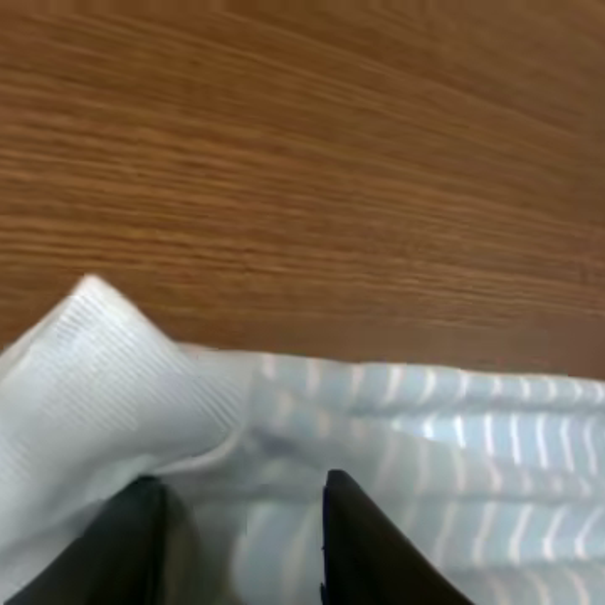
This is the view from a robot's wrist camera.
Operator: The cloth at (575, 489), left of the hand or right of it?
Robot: right
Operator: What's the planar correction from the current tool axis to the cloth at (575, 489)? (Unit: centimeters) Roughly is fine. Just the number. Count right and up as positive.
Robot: [9, -4]
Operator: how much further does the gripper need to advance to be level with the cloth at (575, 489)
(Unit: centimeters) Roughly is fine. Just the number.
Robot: 4
